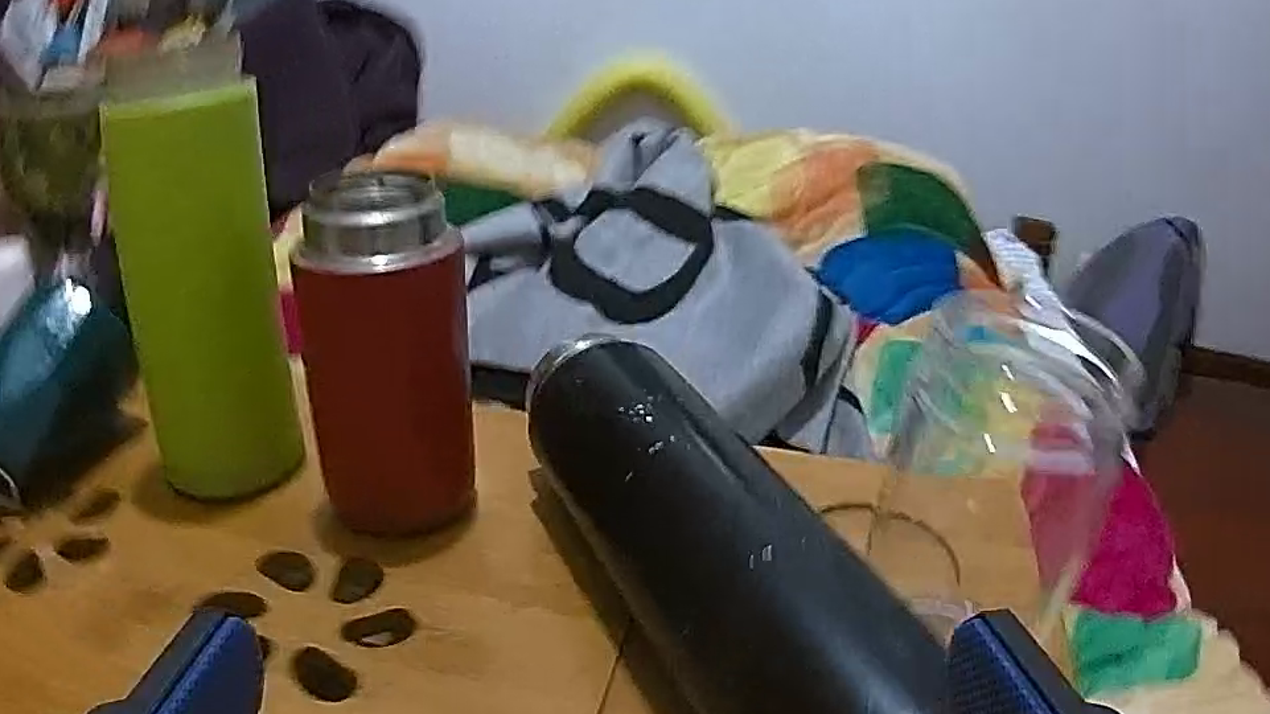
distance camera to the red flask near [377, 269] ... 249 millimeters
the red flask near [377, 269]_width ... 57 millimeters
